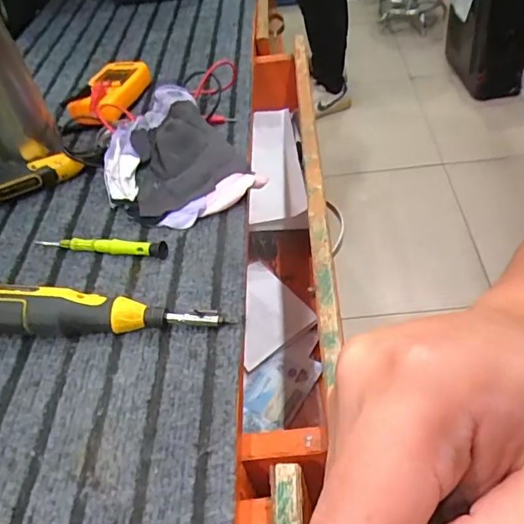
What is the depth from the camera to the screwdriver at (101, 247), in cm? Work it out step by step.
Edges: (35, 243), (168, 250)
True span across the view ≈ 11.5 cm
Span in the image = √((168 - 35)² + (250 - 243)²) = 133 px
Focal length ≈ 500 px
Depth = focal length × true span / span in the image = 500 × 11.5 / 133 = 43.2 cm
